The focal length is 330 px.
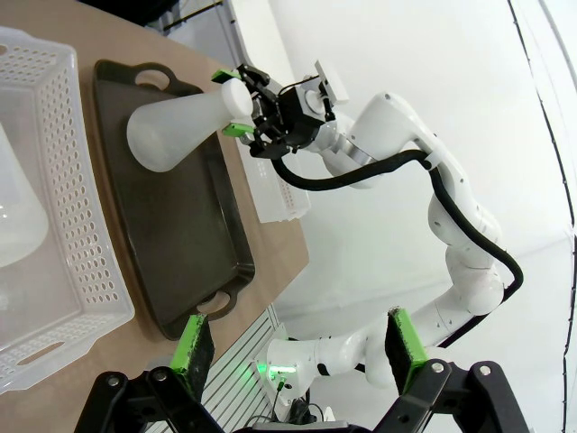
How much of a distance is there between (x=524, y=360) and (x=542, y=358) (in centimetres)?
18.1

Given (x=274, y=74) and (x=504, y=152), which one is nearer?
(x=274, y=74)

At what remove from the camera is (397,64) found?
1.505 meters

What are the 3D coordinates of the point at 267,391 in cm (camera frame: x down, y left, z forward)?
(51.1, 6.3, 89.3)

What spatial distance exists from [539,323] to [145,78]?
2.545m

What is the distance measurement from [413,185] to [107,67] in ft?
5.309

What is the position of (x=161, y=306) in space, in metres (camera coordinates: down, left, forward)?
(0.114, 0.169, 0.405)

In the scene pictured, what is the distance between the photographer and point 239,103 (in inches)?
14.92

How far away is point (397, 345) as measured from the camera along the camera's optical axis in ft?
0.381

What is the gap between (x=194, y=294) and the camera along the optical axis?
1.557 ft

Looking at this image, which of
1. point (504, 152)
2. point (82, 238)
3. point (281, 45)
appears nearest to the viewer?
point (82, 238)

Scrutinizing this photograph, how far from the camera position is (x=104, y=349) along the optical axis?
30.3 cm

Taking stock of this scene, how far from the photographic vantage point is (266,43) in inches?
45.67

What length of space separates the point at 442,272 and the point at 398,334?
1930 mm

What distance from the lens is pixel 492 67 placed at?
1422mm

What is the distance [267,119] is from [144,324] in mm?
323

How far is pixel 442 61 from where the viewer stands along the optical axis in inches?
57.57

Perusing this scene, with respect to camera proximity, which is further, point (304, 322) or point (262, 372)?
point (304, 322)

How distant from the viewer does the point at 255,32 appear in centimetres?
107.0

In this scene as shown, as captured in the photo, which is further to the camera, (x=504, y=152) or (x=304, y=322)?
(x=304, y=322)

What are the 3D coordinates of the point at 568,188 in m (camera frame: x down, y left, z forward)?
(-0.205, -1.736, 1.480)

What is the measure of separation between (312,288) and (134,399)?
1929 mm

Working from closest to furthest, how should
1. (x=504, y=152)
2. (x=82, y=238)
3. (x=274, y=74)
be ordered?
1. (x=82, y=238)
2. (x=274, y=74)
3. (x=504, y=152)
